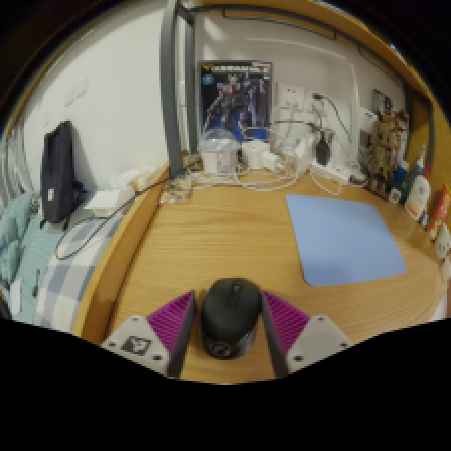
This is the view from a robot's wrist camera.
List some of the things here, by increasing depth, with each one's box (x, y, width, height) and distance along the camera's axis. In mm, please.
1. blue mouse pad: [286, 195, 121, 91]; 259 mm
2. clear plastic container: [197, 129, 43, 46]; 355 mm
3. Gundam model box: [199, 60, 73, 83]; 370 mm
4. white power strip: [310, 161, 42, 24]; 388 mm
5. white charging cable: [234, 151, 66, 40]; 401 mm
6. white power adapter: [262, 151, 18, 22]; 410 mm
7. white power adapter: [242, 139, 28, 30]; 411 mm

